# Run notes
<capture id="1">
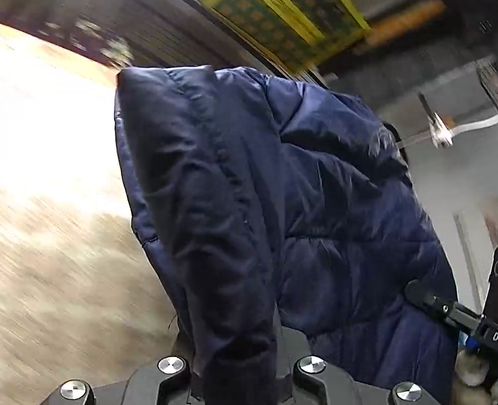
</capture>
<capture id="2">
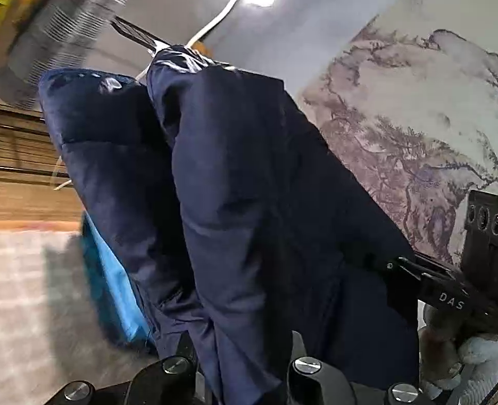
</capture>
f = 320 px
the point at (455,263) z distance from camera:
86.3 centimetres
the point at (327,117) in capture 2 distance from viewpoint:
111.5 centimetres
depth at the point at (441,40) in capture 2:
90.1 centimetres
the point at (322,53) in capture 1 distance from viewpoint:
76.8 centimetres
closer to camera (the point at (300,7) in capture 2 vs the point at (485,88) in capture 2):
The point at (485,88) in capture 2
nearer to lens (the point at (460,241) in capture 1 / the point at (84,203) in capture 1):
The point at (84,203) in capture 1
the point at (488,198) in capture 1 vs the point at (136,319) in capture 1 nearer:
The point at (136,319) in capture 1
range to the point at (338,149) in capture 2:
108.9 centimetres
